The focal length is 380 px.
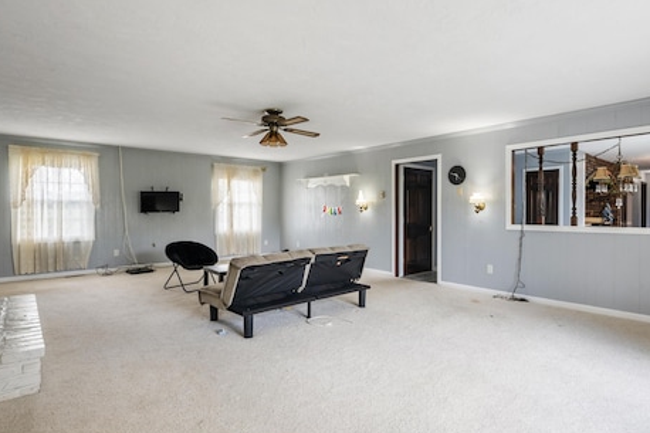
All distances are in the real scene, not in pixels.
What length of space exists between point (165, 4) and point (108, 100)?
2501 mm

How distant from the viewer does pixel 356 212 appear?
762 centimetres

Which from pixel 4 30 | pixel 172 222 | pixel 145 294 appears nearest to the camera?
pixel 4 30

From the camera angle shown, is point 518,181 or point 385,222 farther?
point 385,222

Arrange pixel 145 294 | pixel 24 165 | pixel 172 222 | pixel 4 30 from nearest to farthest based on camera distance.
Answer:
pixel 4 30
pixel 145 294
pixel 24 165
pixel 172 222

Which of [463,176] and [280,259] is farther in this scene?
[463,176]

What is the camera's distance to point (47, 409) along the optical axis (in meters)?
2.48

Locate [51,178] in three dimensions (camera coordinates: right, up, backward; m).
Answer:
(-4.75, 0.68, -6.92)

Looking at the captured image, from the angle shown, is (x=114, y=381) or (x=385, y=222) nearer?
(x=114, y=381)

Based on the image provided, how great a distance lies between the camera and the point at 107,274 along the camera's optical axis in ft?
23.5

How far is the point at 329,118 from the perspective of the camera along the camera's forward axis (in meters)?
5.03

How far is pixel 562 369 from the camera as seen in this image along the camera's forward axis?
288 cm

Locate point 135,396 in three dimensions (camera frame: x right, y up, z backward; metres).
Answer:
(-1.24, -1.19, -2.61)

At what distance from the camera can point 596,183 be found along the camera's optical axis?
257 inches

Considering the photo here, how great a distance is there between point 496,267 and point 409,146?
2503 mm

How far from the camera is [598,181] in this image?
19.1 ft

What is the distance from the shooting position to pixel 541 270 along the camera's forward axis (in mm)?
4922

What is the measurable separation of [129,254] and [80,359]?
4.87m

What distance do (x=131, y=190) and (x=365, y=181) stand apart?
182 inches

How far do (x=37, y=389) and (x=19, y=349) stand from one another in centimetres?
31

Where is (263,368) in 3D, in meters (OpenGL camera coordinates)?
(-0.47, -1.18, -3.02)

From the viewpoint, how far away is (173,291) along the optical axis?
5.77m

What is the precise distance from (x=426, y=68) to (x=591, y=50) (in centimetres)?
123
